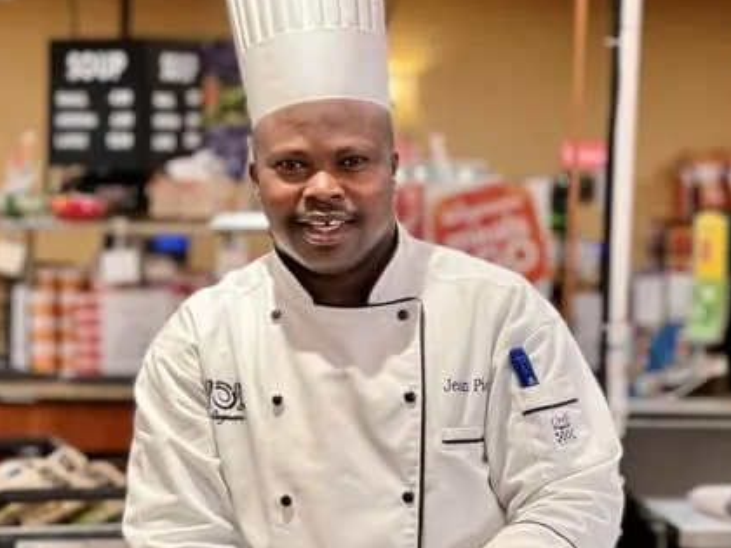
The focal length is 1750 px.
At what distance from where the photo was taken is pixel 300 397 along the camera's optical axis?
2260mm

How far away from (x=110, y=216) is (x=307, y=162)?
498 centimetres

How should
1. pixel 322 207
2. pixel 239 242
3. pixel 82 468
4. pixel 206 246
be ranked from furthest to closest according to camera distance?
pixel 206 246 → pixel 239 242 → pixel 82 468 → pixel 322 207

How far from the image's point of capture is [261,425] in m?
2.24

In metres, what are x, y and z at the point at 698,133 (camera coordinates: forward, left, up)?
(12.81, -2.45, 1.04)

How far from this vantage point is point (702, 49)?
1279cm

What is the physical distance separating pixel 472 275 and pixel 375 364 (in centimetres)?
18

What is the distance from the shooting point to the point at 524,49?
12.7 meters

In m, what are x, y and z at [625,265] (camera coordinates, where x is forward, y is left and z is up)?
(4.22, -0.63, 0.02)

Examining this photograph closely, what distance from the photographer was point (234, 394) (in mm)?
2251

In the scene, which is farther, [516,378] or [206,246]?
[206,246]

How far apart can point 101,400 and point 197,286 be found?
0.57m

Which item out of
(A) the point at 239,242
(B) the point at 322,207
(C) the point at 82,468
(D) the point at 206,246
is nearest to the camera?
(B) the point at 322,207

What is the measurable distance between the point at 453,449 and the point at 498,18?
1068 cm

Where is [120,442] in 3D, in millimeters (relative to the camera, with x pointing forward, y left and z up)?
(6493, 906, -626)

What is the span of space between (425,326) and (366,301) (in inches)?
3.3

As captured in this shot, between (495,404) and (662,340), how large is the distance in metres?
7.48

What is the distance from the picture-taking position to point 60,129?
7555 mm

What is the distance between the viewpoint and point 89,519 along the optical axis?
4019 millimetres

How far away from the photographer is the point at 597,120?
483 inches

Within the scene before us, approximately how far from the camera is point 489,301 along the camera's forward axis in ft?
7.49

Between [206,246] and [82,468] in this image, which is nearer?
[82,468]

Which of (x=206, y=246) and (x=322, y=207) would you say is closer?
(x=322, y=207)
